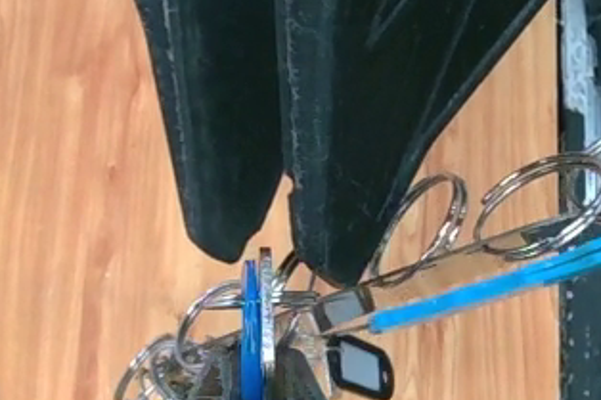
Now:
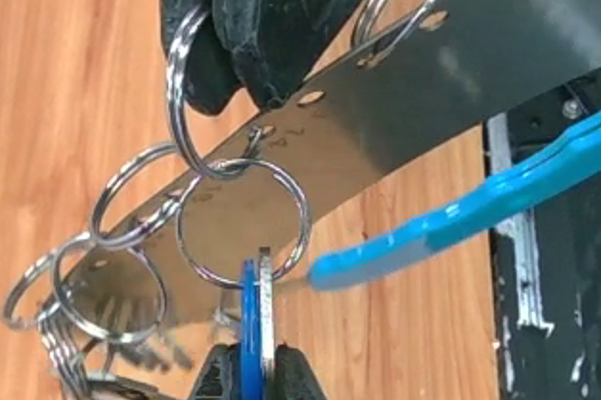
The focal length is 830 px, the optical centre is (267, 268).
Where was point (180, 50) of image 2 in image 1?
moved
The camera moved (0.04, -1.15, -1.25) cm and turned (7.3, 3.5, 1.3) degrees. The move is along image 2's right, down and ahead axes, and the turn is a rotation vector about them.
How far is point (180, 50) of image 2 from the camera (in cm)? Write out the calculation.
Match in image 1: it moved, so can't triangulate
Estimated depth ≈ 10.3 cm
